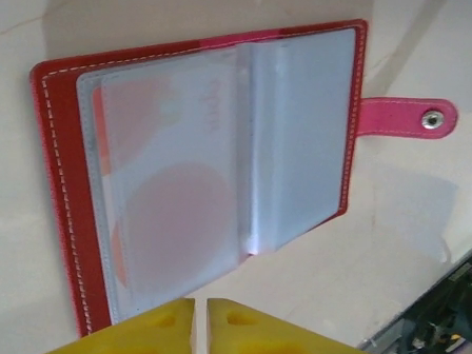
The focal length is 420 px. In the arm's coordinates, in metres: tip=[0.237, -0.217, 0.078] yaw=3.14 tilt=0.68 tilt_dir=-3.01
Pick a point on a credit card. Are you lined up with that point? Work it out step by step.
Credit card: at (168, 197)
Where the gripper would land if lowered vertically: (95, 227)
Error right in the picture ≈ 0.028 m
Error up in the picture ≈ 0.003 m
Picture right, in the arm's axes = (cos(yaw), sin(yaw)) = (cos(3.14), sin(3.14)) = (-1.000, 0.002)
Picture up, in the arm's axes = (-sin(yaw), cos(yaw)) = (-0.002, -1.000)
Move = error right * picture right + error up * picture up = 0.028 * (-1.000, 0.002) + 0.003 * (-0.002, -1.000) = (-0.028, -0.003) m
Target = tip + move = (0.237, -0.217) + (-0.028, -0.003) = (0.209, -0.220) m
Distance to move = sqrt((-0.028)^2 + (-0.003)^2) = 0.028 m
Lined up (within 0.02 m)? 0.028 >= 0.02, so no
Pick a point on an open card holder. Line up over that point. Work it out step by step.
Open card holder: at (199, 171)
Where the gripper would land if lowered vertically: (95, 227)
Error right in the picture ≈ 0.042 m
Error up in the picture ≈ 0.009 m
Picture right, in the arm's axes = (cos(yaw), sin(yaw)) = (cos(3.14), sin(3.14)) = (-1.000, 0.002)
Picture up, in the arm's axes = (-sin(yaw), cos(yaw)) = (-0.002, -1.000)
Move = error right * picture right + error up * picture up = 0.042 * (-1.000, 0.002) + 0.009 * (-0.002, -1.000) = (-0.042, -0.009) m
Target = tip + move = (0.237, -0.217) + (-0.042, -0.009) = (0.195, -0.226) m
Distance to move = sqrt((-0.042)^2 + (-0.009)^2) = 0.043 m
Lined up to begin with (within 0.02 m)? 0.043 >= 0.02, so no
